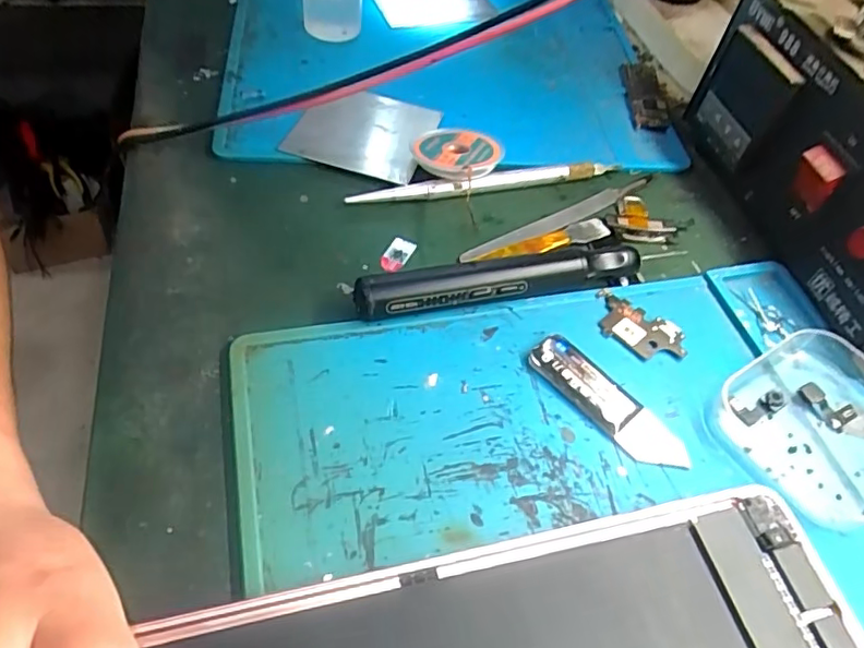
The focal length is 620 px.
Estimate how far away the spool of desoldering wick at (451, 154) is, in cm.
29.9
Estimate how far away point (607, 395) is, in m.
0.228
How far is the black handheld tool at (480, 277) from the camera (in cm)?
25.6
